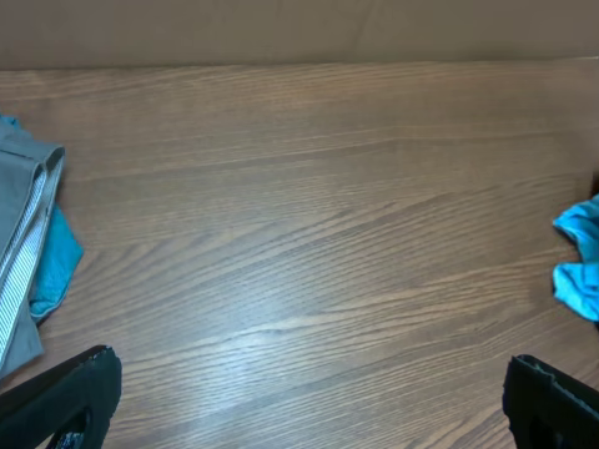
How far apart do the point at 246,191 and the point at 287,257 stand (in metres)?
0.100

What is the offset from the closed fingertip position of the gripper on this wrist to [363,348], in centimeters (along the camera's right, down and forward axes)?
(7.3, 11.1, 37.5)

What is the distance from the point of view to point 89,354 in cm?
8.7

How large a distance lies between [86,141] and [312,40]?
342 mm

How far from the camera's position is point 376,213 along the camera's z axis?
0.553 meters

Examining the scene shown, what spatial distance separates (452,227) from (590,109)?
481 mm

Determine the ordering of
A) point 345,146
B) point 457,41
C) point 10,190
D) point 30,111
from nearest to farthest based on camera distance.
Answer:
point 10,190, point 30,111, point 345,146, point 457,41

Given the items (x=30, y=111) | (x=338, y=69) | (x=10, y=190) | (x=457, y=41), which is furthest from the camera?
(x=457, y=41)

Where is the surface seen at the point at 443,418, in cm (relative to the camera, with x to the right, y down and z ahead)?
(16.7, 22.4, 46.0)

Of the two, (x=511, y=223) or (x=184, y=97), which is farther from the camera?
(x=511, y=223)

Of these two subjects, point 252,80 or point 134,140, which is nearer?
point 134,140

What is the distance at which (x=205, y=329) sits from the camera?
43.7 cm

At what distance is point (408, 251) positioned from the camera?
54.1 cm

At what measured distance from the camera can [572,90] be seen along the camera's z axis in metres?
0.793

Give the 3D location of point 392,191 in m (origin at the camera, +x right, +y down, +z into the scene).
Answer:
(0.133, -0.047, 0.575)

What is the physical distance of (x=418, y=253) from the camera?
54.3 centimetres

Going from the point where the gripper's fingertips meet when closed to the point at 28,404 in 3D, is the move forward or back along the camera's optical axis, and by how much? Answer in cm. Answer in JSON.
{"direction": "back", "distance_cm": 2.7}

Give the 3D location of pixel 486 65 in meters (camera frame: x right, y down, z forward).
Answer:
(0.355, -0.302, 0.753)

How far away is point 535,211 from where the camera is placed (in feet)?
2.066

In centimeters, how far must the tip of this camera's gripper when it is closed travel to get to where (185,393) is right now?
36.0

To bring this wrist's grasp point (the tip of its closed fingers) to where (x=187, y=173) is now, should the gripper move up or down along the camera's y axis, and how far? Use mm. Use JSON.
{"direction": "up", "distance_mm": 97}

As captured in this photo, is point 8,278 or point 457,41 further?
point 457,41

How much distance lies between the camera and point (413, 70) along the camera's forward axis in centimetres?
69.3

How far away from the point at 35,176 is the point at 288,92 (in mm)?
360

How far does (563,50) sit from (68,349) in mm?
1009

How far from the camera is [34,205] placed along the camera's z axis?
35.5cm

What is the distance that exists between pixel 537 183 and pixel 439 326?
0.329 meters
